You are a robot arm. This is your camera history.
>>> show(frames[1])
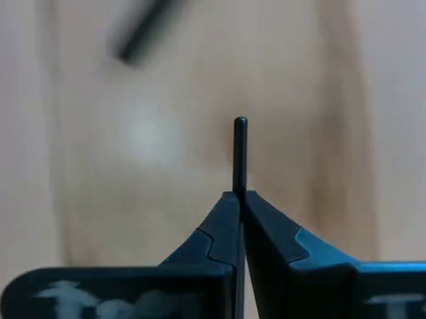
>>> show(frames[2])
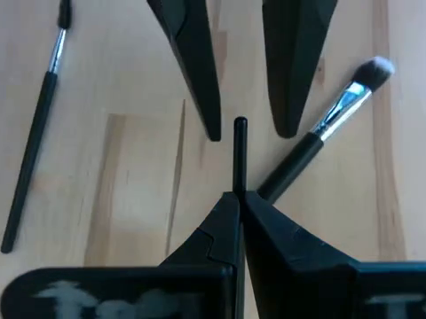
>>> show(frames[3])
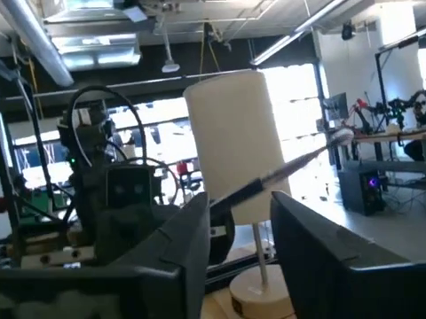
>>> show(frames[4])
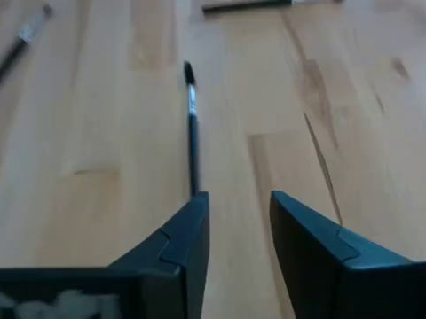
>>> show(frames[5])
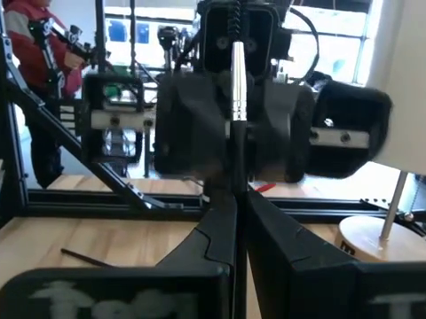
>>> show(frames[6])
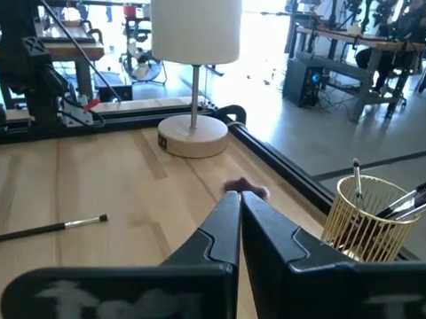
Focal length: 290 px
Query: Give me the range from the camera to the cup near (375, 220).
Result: Around 26.5 centimeters.
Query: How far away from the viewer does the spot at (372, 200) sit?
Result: Around 31.8 centimeters.
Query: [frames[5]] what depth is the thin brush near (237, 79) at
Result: Around 12.4 centimeters.
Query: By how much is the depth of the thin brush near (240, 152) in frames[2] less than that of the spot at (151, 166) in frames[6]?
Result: 39.3 centimeters.
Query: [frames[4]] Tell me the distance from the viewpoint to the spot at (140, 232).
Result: Around 17.6 centimeters.
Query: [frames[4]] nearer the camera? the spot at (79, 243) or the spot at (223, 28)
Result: The spot at (79, 243).
